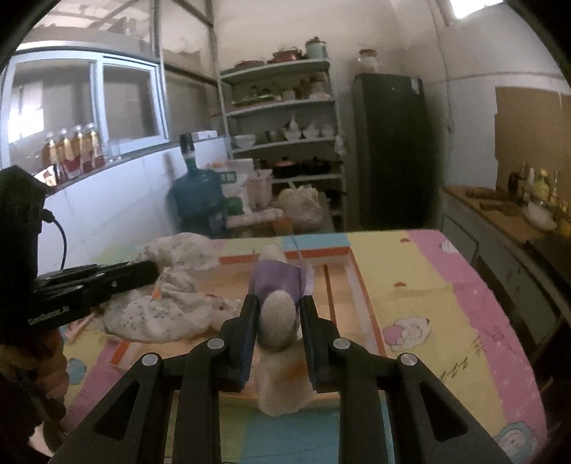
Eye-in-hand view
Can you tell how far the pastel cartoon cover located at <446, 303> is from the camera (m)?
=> 0.2 metres
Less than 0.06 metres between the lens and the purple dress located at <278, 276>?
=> No
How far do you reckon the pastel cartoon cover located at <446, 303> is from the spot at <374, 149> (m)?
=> 1.6 metres
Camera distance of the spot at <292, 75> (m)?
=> 1.7 metres
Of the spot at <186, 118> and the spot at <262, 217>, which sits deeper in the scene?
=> The spot at <186, 118>
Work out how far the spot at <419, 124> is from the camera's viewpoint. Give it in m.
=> 1.3 metres
